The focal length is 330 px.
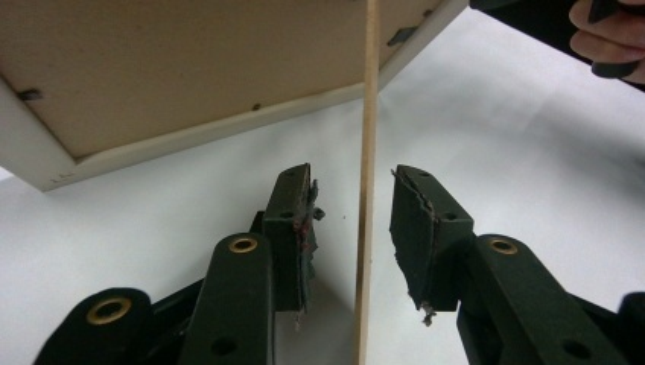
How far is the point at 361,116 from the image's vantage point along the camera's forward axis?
271 millimetres

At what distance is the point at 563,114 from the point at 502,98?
6.6 cm

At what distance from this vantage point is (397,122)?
0.275 m

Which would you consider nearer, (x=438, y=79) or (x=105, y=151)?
(x=105, y=151)

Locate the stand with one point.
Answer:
(365, 228)

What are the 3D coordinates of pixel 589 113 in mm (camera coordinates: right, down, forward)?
(279, -73, 342)

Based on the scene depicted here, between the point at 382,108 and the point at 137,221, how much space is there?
0.202 m

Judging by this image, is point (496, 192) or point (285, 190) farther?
point (496, 192)

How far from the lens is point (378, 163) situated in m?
0.243

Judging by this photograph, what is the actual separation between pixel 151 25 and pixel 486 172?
24.2 centimetres

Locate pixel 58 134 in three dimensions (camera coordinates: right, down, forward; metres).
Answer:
(-0.118, -0.022, 0.146)

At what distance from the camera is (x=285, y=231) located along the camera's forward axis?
0.076 metres

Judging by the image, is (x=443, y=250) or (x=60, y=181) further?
(x=60, y=181)

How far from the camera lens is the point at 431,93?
31.0 cm

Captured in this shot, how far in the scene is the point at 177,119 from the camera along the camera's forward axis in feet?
0.603

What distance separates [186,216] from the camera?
190 mm

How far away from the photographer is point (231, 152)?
22.4cm

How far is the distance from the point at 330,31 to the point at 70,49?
11.9 centimetres
